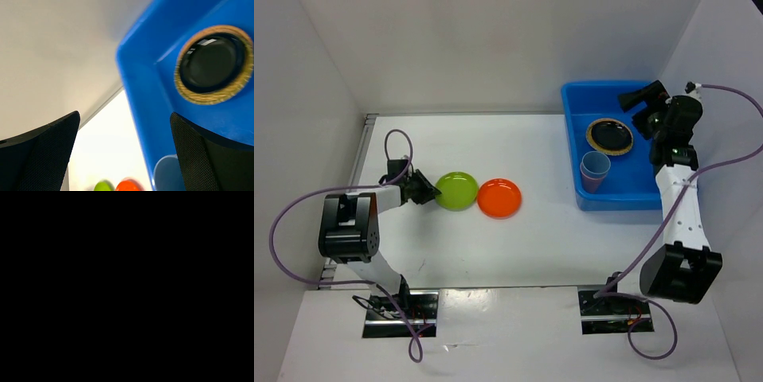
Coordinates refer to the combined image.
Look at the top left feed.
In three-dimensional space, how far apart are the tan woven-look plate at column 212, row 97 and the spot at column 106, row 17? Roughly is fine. The actual distance between the tan woven-look plate at column 212, row 97 and the spot at column 106, row 17 is close to 32cm.
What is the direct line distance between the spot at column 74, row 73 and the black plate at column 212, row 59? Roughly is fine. In the real scene, the spot at column 74, row 73 and the black plate at column 212, row 59 are separated by 43cm, point to point.
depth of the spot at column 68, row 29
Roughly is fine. Looking through the camera, the spot at column 68, row 29 is about 40cm away.
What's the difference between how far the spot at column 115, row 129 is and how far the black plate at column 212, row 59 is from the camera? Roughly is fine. Relative to the camera, the spot at column 115, row 129 is deeper than the black plate at column 212, row 59 by 28cm.
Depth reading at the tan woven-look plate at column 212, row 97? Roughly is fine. The range from the camera to the tan woven-look plate at column 212, row 97 is 34cm.
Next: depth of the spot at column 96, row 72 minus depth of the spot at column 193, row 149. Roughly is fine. The distance from the camera to the spot at column 96, row 72 minus the distance to the spot at column 193, row 149 comes out to 48cm.
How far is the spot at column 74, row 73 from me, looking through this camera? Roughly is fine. The distance from the camera to the spot at column 74, row 73 is 54cm.
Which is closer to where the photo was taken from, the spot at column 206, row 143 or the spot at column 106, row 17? Between the spot at column 206, row 143 and the spot at column 106, row 17, the one closer to the camera is the spot at column 206, row 143.
